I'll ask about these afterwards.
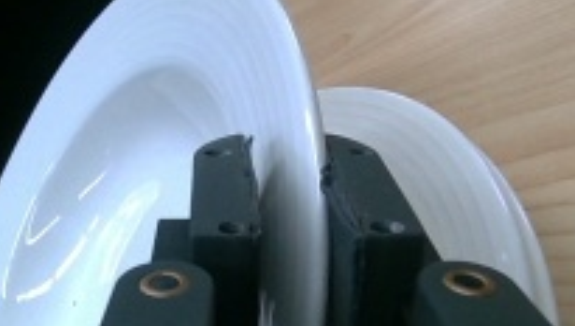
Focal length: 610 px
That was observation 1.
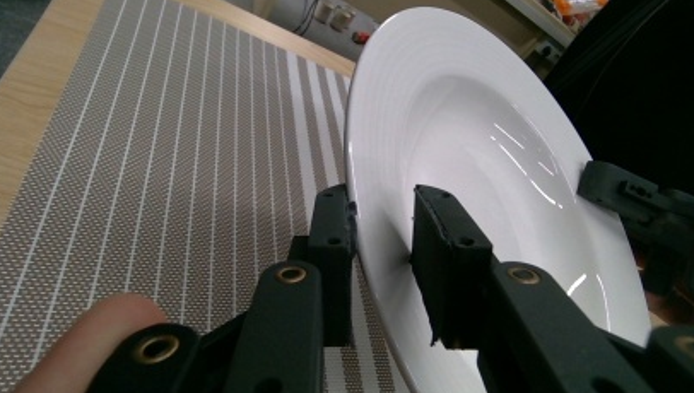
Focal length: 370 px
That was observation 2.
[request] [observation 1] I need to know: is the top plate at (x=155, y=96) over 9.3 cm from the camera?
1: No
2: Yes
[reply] 2
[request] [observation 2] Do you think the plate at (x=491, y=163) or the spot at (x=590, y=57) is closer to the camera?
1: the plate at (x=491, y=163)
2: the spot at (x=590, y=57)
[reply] 1
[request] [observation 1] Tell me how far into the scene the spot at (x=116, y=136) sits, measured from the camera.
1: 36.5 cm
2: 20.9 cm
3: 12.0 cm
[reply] 2
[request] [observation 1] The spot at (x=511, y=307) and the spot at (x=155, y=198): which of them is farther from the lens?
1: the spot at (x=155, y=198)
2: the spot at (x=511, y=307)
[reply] 1
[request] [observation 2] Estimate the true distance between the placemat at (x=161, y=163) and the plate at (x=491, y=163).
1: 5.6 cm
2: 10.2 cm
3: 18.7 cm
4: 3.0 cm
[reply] 3
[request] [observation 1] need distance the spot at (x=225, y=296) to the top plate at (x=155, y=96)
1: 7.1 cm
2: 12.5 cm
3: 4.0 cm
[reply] 2
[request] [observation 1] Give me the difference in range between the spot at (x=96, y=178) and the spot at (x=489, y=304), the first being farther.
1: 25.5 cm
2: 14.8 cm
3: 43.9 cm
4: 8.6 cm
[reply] 2
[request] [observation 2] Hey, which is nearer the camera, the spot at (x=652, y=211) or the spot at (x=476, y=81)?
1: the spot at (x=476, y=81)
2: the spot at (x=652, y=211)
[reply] 1
